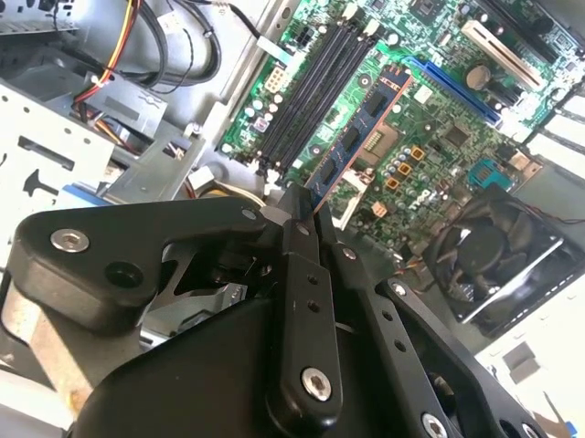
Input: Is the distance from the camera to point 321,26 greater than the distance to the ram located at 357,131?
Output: yes
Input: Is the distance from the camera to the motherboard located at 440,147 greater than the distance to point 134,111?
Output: yes
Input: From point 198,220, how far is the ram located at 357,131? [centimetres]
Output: about 7.0cm
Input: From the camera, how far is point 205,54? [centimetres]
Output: about 31.4cm
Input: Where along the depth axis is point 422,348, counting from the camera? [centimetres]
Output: about 9.9cm
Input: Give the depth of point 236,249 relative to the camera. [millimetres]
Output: about 105mm
